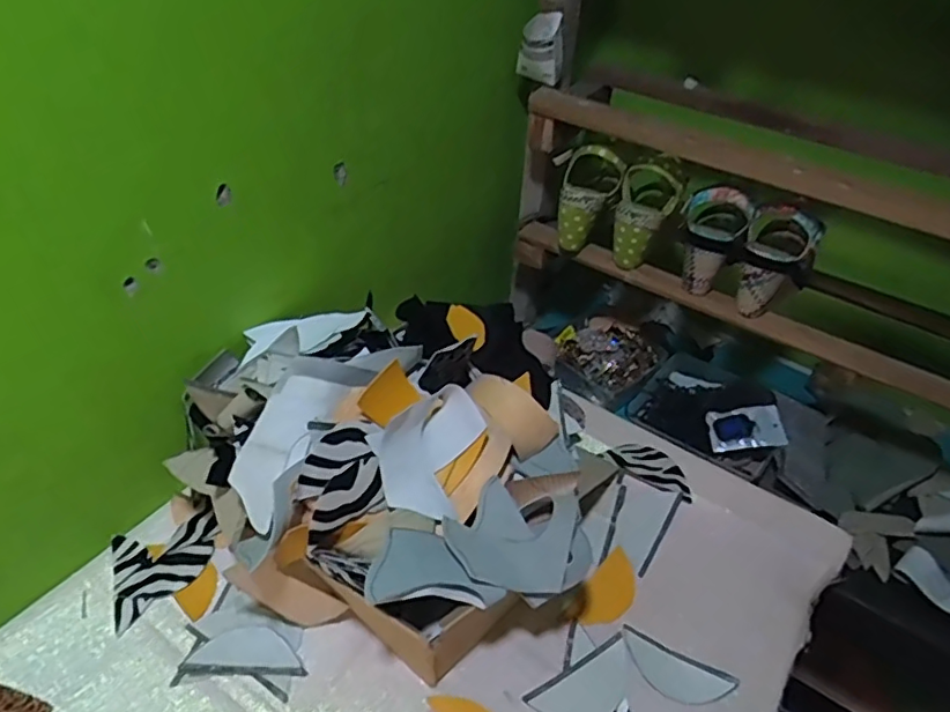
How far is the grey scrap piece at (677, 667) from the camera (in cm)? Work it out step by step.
Opposite edges: (621, 629), (738, 686)
Actual span ≈ 12.2 cm
Apparent span = √((738 − 621)² + (686 − 629)²) = 130 px
Focal length ≈ 650 px
Depth = focal length × actual span ÷ apparent span = 650 × 12.2 ÷ 130 = 61.0 cm
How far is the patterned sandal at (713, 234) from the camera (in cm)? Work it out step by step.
Opposite edges: (737, 188), (687, 291)
Actual span ≈ 14.7 cm
Apparent span = √((737 − 687)² + (291 − 188)²) = 114 px
Depth = focal length × actual span ÷ apparent span = 650 × 14.7 ÷ 114 = 83.8 cm
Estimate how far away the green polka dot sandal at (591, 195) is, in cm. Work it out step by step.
Opposite edges: (605, 146), (565, 253)
Actual span ≈ 15.9 cm
Apparent span = √((605 − 565)² + (253 − 146)²) = 114 px
Depth = focal length × actual span ÷ apparent span = 650 × 15.9 ÷ 114 = 90.7 cm
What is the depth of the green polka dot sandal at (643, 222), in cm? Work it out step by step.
Opposite edges: (670, 172), (615, 263)
Actual span ≈ 14.5 cm
Apparent span = √((670 − 615)² + (263 − 172)²) = 106 px
Depth = focal length × actual span ÷ apparent span = 650 × 14.5 ÷ 106 = 88.9 cm
